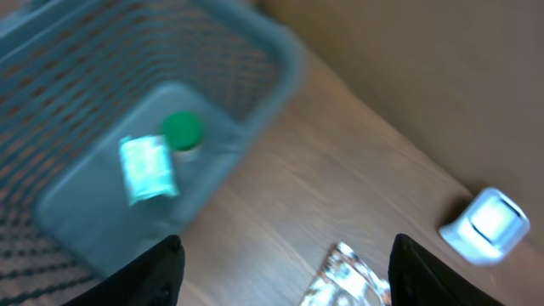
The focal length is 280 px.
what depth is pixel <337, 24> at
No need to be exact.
It's roughly 63 centimeters from the lens.
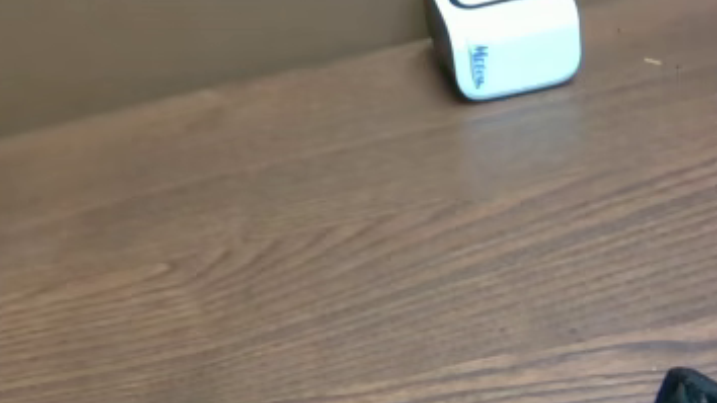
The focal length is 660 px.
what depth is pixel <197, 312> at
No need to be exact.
It's roughly 36 centimeters from the lens.
